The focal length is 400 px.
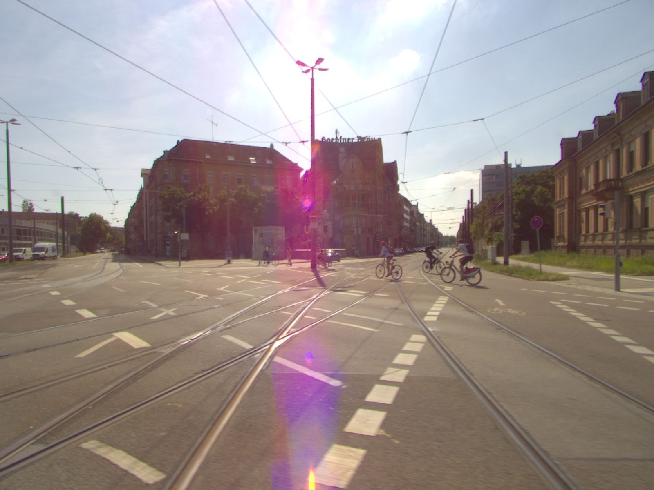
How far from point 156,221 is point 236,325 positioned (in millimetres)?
72284

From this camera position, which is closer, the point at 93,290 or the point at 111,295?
the point at 111,295

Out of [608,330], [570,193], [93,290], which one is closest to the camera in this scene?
[608,330]

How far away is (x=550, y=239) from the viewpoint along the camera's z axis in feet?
202

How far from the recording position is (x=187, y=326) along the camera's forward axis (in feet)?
25.1

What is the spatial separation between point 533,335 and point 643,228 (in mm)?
31130

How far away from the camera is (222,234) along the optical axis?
62.2 metres

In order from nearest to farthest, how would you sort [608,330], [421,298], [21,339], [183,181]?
[21,339], [608,330], [421,298], [183,181]

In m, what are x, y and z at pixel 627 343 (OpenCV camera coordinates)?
(4.89, 1.54, 6.82)

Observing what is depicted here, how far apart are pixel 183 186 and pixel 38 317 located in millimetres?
59444

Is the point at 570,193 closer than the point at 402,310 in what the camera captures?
No

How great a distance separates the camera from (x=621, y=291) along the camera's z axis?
14.8 meters

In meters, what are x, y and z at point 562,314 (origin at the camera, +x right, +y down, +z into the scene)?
(5.50, 1.57, 9.73)

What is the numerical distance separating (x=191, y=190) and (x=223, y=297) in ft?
187

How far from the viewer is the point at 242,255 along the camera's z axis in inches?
2219

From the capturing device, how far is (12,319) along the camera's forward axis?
8.57 meters

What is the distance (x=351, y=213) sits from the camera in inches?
3093

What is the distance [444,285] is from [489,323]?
27.8 ft

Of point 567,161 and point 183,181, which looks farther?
point 183,181

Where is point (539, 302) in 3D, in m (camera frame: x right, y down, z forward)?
(6.17, 1.62, 12.07)

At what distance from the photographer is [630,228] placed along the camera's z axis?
33.6m

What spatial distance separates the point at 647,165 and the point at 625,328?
2962 centimetres

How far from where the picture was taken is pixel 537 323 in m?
8.33
